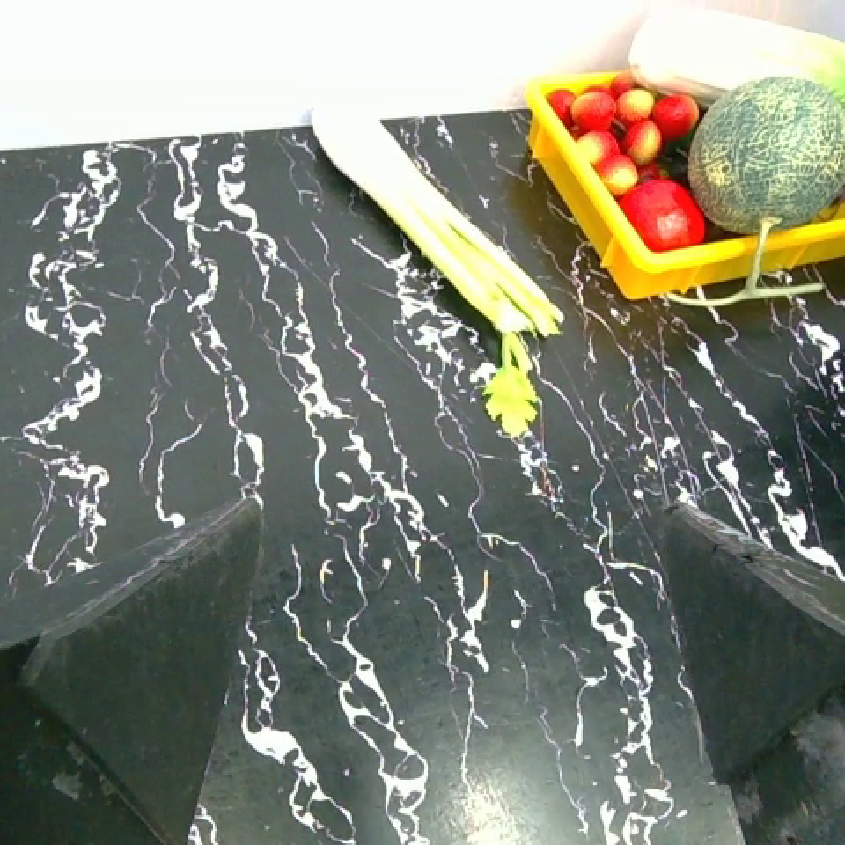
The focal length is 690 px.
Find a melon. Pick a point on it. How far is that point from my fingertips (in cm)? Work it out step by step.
Where the fingertips would meet: pixel (458, 518), depth ≈ 14.9 cm
Melon: pixel (770, 154), depth ≈ 49.6 cm
Ahead = object depth − fingertip depth = 49.6 − 14.9 = 34.7 cm
Right of the fingertips ≈ 22.3 cm
Down from the fingertips ≈ -22.0 cm
Distance = √(ahead² + right² + down²) = √(34.7² + 22.3² + (-22.0)²) = 46.7 cm
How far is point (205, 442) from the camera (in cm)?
46.6
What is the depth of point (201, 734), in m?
0.117
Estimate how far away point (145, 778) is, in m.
0.098
